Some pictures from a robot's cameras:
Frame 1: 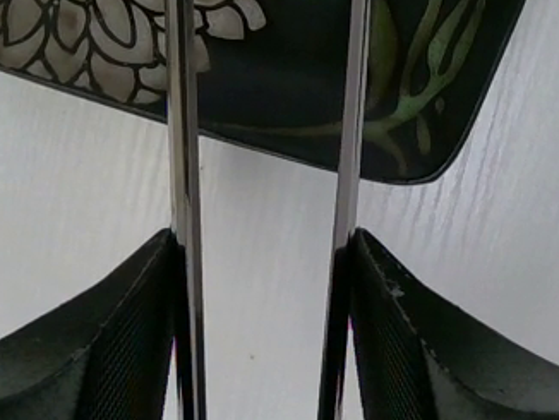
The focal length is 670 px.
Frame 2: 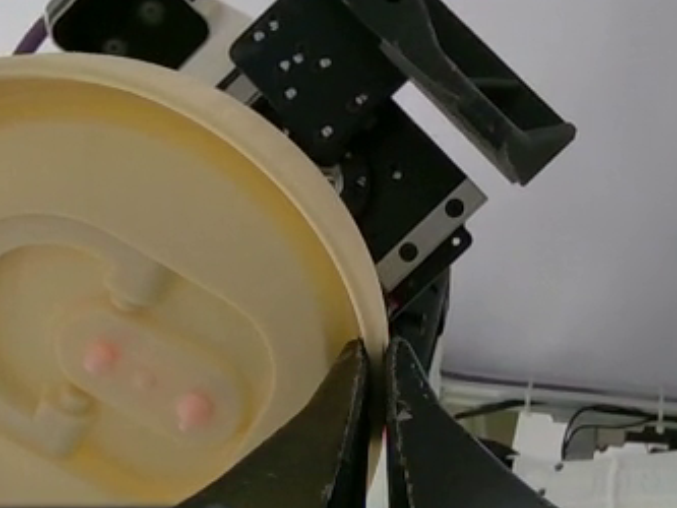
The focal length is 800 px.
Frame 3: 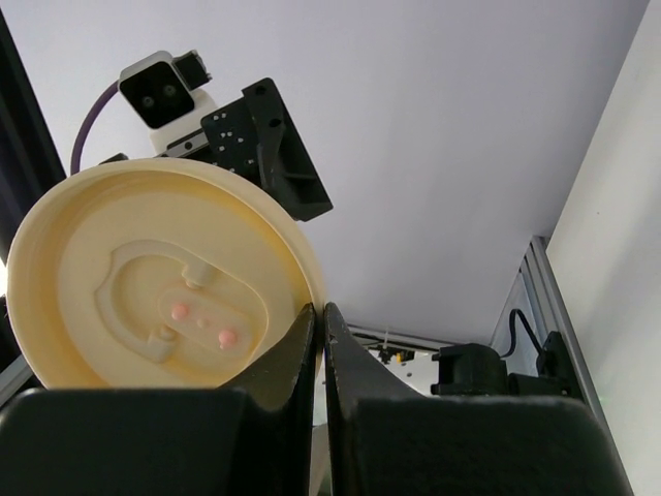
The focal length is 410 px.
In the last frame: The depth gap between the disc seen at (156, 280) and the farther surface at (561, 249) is 40.9 centimetres.
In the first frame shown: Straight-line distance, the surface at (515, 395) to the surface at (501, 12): 15.2 centimetres.
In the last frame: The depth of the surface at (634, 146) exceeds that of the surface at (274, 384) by 34.0 centimetres.
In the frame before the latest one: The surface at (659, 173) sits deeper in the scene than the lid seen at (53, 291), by 51.5 centimetres.
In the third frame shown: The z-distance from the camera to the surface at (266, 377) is 8.0 centimetres.
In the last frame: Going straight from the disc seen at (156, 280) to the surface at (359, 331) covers 76.0 centimetres.
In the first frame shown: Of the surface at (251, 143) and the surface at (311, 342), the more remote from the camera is the surface at (311, 342).
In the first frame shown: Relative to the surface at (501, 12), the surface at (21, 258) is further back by 5.4 centimetres.
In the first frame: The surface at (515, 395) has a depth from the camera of 6.6 centimetres.
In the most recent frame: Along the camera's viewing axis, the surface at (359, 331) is 88.5 centimetres out.
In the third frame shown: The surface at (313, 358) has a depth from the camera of 9.1 centimetres.
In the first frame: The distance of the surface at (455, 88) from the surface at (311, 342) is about 11.0 centimetres.
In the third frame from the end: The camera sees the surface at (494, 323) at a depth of 25.3 centimetres.
